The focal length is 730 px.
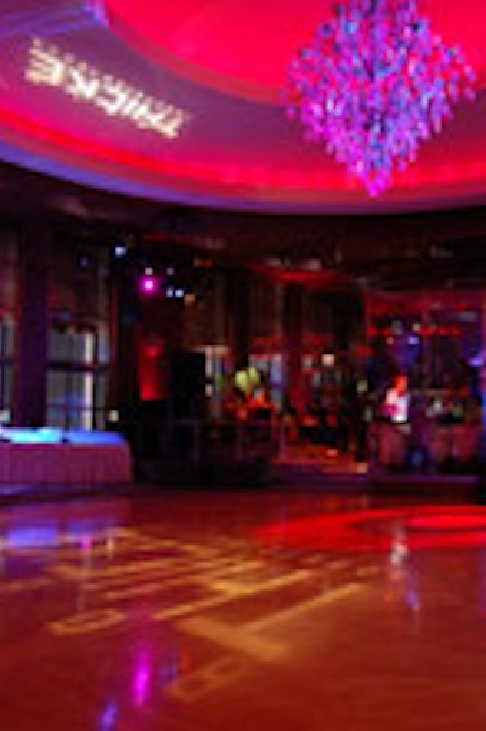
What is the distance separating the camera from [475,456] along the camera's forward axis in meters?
11.1

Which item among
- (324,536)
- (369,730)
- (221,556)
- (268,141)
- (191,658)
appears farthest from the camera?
(268,141)

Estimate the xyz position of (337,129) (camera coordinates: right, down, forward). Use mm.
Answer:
(891, -2217, 6950)

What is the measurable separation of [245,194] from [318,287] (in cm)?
482

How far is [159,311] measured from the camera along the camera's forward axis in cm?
1476

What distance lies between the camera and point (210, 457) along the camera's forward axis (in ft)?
41.7

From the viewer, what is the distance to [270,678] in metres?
2.58

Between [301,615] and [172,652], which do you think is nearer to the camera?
[172,652]

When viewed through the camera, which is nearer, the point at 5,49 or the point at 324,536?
the point at 324,536

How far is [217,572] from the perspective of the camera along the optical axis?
4.58 metres

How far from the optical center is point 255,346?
54.4ft

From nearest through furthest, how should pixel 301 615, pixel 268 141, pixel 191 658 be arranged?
pixel 191 658 < pixel 301 615 < pixel 268 141

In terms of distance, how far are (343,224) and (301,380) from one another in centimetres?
467

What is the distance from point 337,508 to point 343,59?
486 centimetres

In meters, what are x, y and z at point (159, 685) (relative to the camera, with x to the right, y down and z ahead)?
(-0.29, 1.11, 2.52)

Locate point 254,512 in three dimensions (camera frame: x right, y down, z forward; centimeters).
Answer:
(13, 163, 809)

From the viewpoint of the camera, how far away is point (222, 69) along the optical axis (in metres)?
9.45

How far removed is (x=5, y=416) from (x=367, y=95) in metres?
8.63

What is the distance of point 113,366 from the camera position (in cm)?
1407

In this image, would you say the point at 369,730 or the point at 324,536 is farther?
the point at 324,536

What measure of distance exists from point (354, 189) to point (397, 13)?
6.43 m

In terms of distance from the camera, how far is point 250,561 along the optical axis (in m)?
5.00

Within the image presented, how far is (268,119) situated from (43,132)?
323cm
